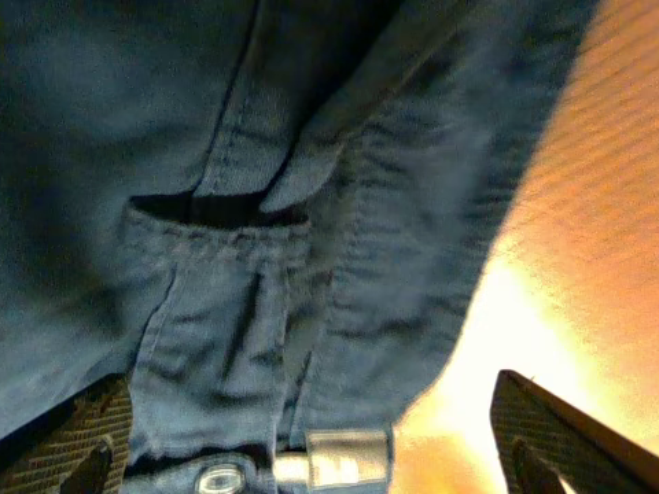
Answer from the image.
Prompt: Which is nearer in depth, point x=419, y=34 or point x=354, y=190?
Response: point x=419, y=34

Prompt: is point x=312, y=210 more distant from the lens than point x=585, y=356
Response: no

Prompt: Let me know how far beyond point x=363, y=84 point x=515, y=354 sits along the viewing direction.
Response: 6.7 centimeters

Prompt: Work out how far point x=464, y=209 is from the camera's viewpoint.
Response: 11.5 centimeters

